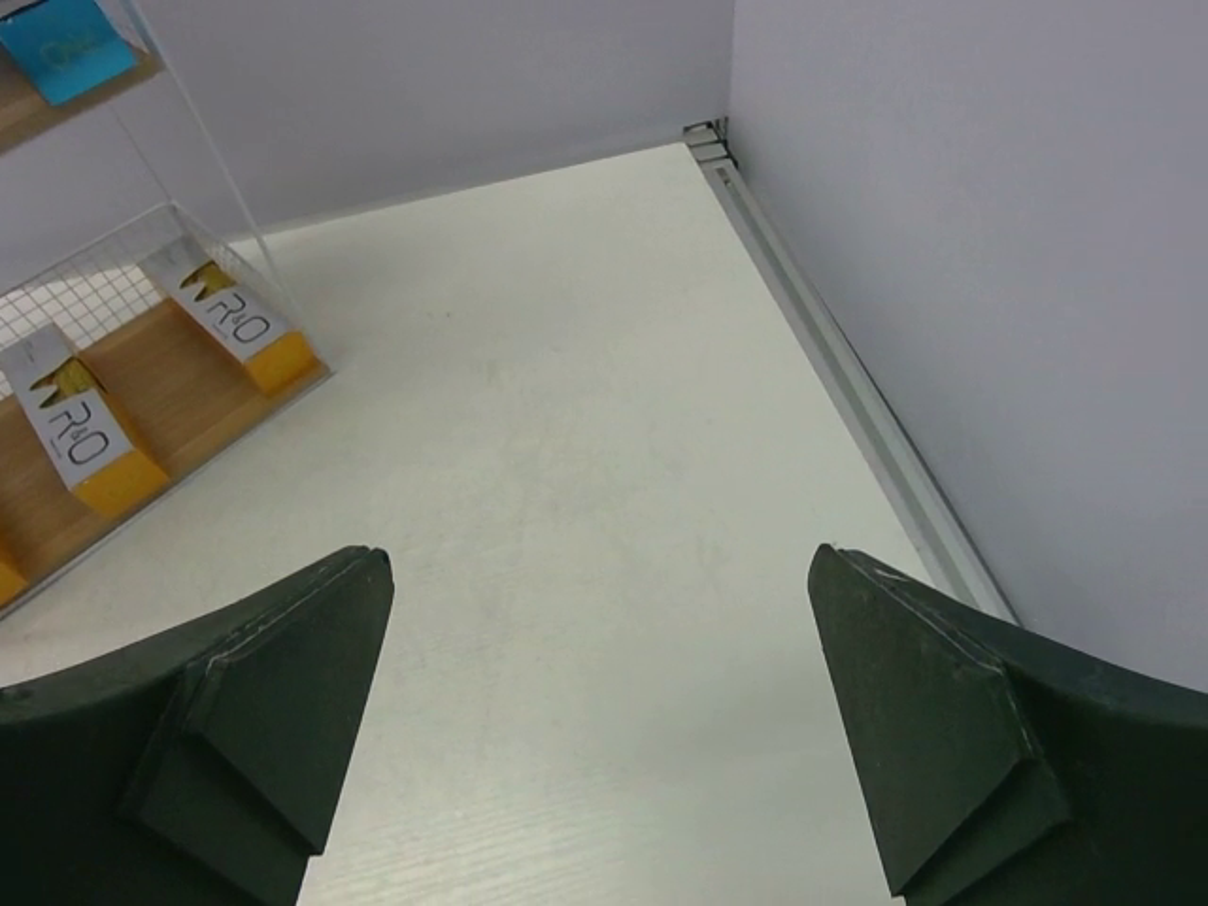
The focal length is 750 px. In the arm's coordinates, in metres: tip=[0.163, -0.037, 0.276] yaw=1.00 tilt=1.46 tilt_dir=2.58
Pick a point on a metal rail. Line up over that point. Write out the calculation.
Metal rail: pixel (850, 397)
Spot straight below the gripper: (638, 795)
Error right in the image ≈ 0.160 m
Error up in the image ≈ 0.267 m
Image right, in the arm's axes = (cos(yaw), sin(yaw)) = (cos(1.00), sin(1.00)) = (0.540, 0.841)
Image up, in the arm's axes = (-sin(yaw), cos(yaw)) = (-0.841, 0.540)
Move = error right * image right + error up * image up = 0.160 * (0.540, 0.841) + 0.267 * (-0.841, 0.540) = (-0.138, 0.279) m
New position = tip + move = (0.163, -0.037) + (-0.138, 0.279) = (0.025, 0.242) m
Length of the move = sqrt((-0.138)^2 + 0.279^2) = 0.311 m
Lined up to begin with (within 0.02 m)? 0.311 >= 0.02, so no
